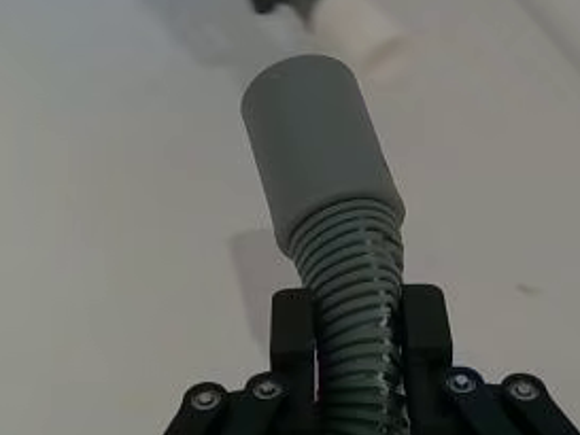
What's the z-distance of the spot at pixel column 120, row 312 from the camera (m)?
0.275
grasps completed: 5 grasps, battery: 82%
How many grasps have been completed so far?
5 grasps
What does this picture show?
A black gripper holds a ribbed grey-green hose with a smooth grey end piece over a plain pale surface.
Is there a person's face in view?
No, there isn't.
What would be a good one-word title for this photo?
Hose
